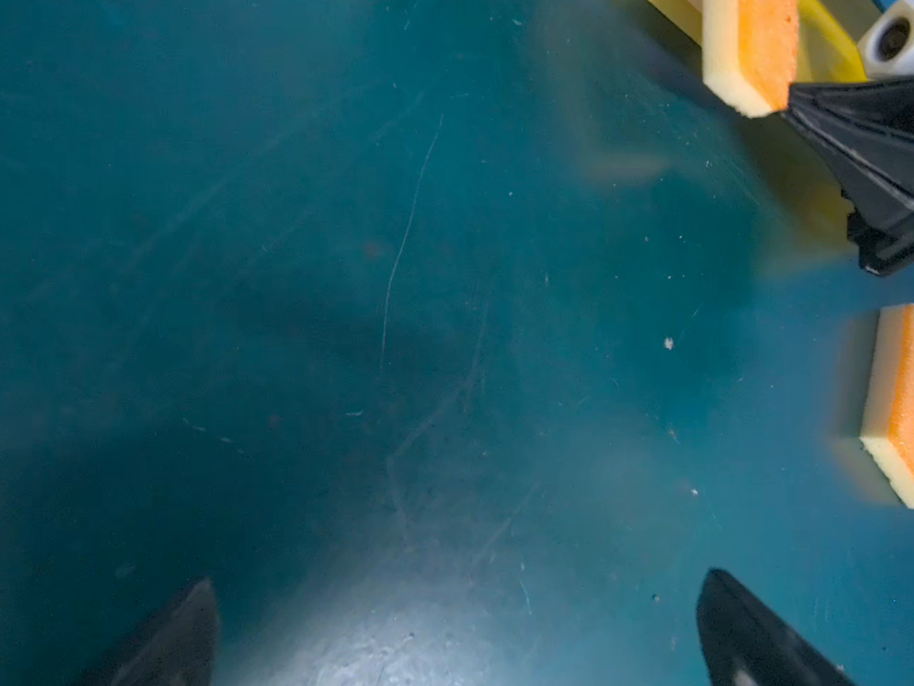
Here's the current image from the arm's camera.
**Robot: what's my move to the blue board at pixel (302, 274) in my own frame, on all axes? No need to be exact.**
0.04 m left; 0.03 m up; 0.07 m forward.

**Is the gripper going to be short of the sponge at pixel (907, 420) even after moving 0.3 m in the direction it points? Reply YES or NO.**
NO.

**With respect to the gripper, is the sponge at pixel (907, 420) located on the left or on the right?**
Right.

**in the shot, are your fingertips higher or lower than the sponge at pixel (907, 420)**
Lower.

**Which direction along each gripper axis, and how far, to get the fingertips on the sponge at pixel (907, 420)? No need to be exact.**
0.28 m right; 0.10 m down; 0.17 m forward.

